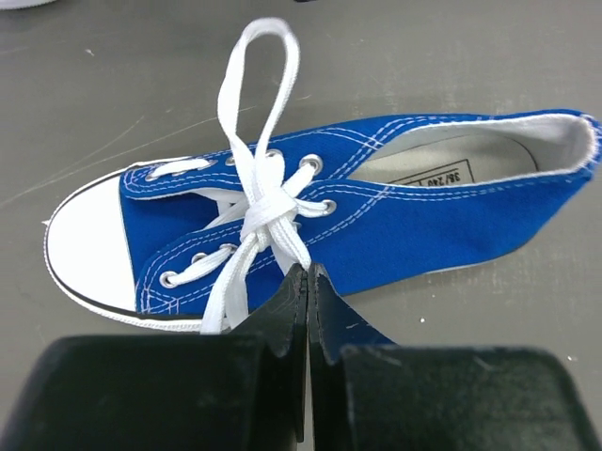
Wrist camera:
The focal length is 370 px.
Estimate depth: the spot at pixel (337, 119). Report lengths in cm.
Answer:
21.1 centimetres
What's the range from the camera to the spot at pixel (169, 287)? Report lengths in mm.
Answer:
177 millimetres
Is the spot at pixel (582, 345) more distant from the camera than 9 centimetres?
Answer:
yes
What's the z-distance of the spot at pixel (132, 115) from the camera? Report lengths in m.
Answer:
0.230 metres
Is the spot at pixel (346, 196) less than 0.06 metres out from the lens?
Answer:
no
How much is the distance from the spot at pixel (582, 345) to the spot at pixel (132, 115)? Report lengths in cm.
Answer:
28.5 centimetres
